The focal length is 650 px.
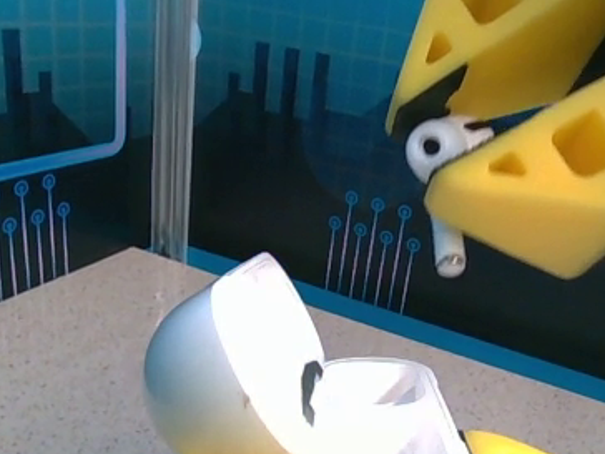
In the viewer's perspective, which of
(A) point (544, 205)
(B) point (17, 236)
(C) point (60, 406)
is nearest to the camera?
(A) point (544, 205)

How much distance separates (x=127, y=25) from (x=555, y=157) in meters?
0.79

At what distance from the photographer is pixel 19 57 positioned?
2.313 feet

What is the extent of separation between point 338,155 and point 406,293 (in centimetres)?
19.6

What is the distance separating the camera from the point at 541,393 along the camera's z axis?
2.203ft

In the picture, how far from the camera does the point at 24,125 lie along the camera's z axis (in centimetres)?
73.2

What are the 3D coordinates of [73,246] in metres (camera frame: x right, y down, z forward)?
(-0.282, 0.025, 0.838)

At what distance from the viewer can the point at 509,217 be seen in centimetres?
11.8

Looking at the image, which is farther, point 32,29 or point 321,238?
point 321,238

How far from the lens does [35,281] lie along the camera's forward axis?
799 millimetres

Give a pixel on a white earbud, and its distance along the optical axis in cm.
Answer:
(431, 147), 12.6 cm

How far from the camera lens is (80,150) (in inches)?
31.84

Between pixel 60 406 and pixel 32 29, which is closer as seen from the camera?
pixel 60 406

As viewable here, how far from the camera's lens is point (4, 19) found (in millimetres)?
680

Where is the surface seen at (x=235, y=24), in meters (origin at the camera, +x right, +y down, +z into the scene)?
(-0.083, -0.257, 0.836)

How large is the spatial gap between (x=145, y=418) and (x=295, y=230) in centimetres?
36.1

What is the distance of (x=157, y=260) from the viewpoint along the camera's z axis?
0.90 m

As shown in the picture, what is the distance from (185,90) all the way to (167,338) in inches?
33.26
